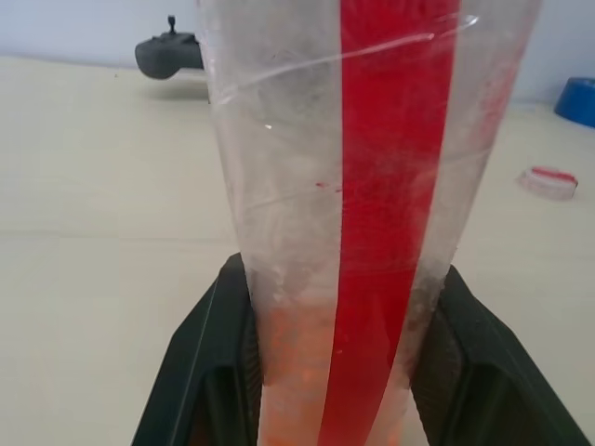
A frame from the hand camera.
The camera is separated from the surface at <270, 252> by 0.06m.
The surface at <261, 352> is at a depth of 0.07m.
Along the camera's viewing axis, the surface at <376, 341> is 0.07m out.
